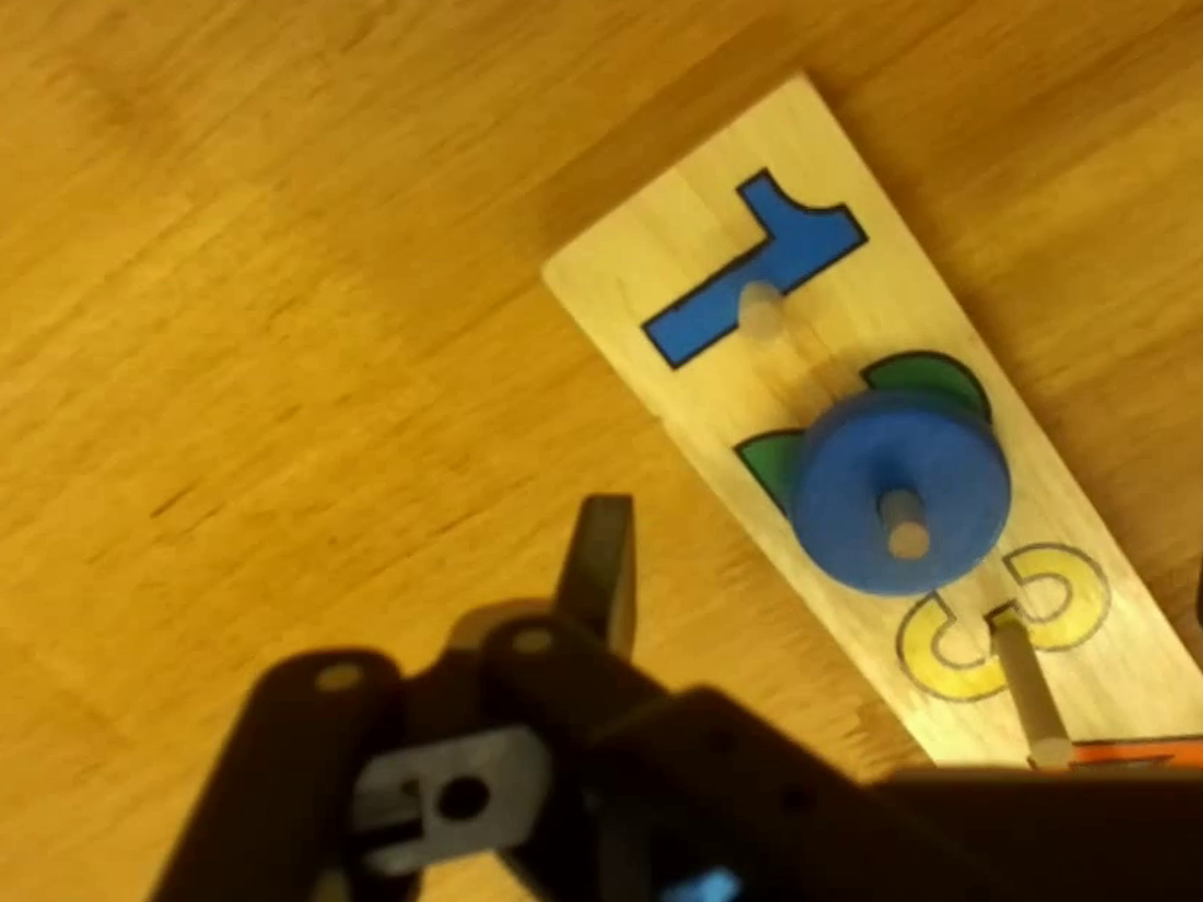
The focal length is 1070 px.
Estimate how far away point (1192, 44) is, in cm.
17.0
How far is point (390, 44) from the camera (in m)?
0.171
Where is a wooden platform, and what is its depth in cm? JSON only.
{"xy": [877, 301], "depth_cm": 17.7}
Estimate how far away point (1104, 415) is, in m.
0.196
